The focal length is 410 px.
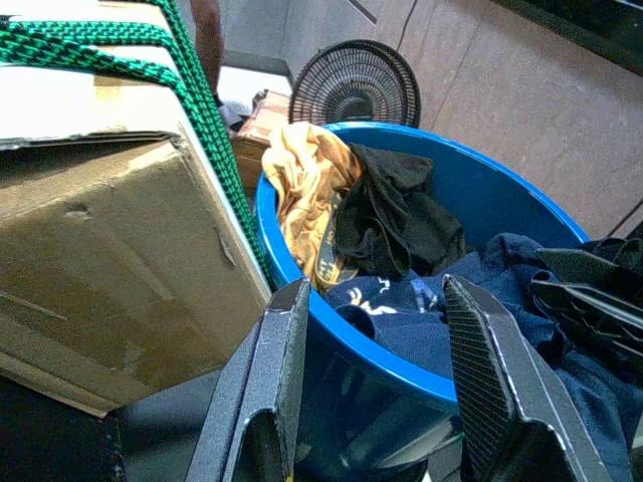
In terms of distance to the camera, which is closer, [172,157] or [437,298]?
[172,157]

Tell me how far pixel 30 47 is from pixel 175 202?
0.255 ft

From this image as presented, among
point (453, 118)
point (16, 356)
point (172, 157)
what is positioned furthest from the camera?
point (453, 118)

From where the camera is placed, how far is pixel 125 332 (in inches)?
7.60

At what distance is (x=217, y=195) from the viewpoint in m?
0.17

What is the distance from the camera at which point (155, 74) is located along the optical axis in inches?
6.24

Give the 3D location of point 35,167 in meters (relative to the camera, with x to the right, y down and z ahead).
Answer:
(-0.095, -0.024, 0.131)

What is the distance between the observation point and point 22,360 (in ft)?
0.59

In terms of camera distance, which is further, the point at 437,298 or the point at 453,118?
the point at 453,118

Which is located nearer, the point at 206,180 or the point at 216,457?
the point at 216,457

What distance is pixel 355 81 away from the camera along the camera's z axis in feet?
3.09

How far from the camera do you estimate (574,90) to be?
637 millimetres

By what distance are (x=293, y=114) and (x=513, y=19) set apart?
0.47m

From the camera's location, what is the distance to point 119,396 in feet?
0.79

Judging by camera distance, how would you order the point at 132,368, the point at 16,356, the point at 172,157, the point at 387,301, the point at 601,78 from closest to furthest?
1. the point at 172,157
2. the point at 16,356
3. the point at 132,368
4. the point at 387,301
5. the point at 601,78

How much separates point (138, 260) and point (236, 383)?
10.5 centimetres

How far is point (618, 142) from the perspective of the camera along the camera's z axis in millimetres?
578

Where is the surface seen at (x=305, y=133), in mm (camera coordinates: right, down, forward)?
(-19, -93, 355)

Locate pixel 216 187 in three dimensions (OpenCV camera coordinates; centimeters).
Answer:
(-5.0, -2.4, 18.4)

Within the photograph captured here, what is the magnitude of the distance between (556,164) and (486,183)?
282 mm

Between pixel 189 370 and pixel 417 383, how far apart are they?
0.440 feet

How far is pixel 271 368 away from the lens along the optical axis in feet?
0.24

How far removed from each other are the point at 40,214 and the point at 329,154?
0.958ft
